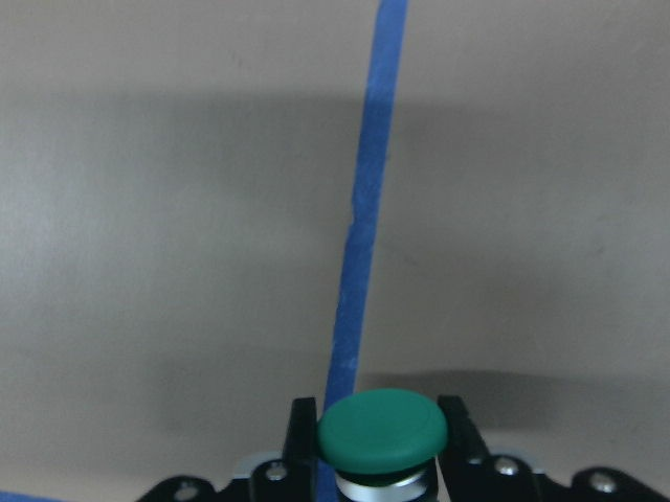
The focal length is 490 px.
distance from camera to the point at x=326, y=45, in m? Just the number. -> 0.17
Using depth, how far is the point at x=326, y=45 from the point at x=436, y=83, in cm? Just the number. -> 4
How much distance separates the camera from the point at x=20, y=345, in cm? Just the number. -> 18
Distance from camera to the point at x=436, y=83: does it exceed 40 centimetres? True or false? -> false
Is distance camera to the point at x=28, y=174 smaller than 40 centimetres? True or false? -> true
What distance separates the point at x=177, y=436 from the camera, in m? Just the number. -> 0.18
